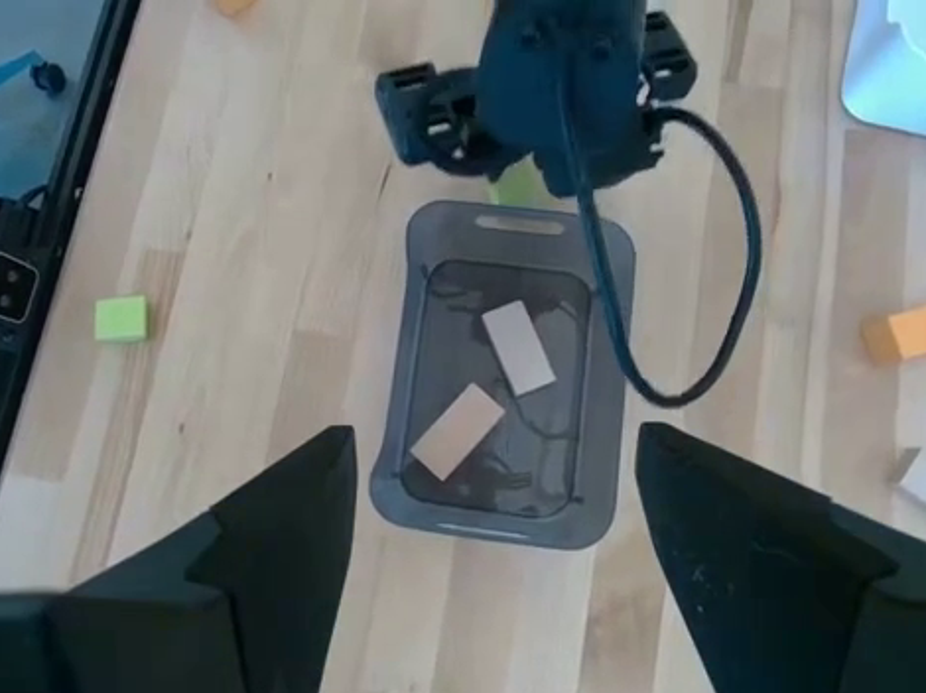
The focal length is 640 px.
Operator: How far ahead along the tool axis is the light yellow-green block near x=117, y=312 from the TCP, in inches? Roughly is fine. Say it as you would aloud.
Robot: Thirteen inches
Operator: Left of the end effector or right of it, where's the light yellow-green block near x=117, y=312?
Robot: Left
